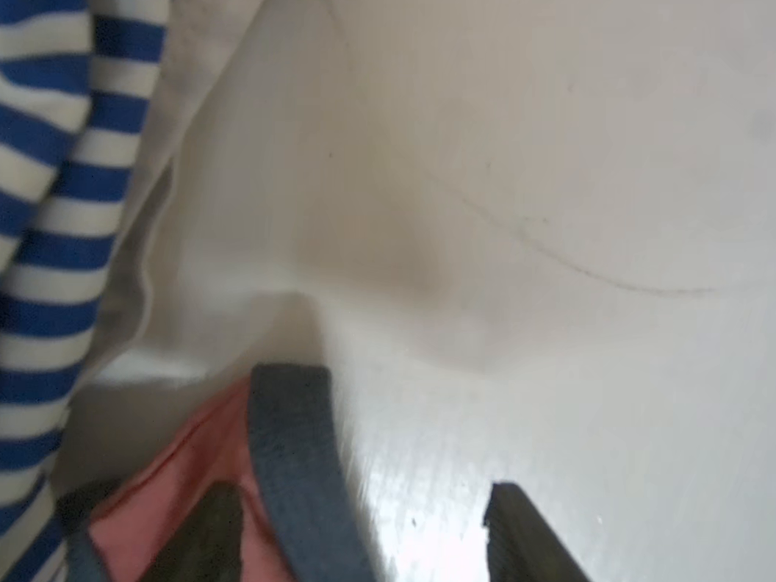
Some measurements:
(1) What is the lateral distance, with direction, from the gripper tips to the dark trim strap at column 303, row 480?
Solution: 1.2 cm to the left or so.
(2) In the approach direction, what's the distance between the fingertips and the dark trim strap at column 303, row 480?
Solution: I'd say 1.1 cm.
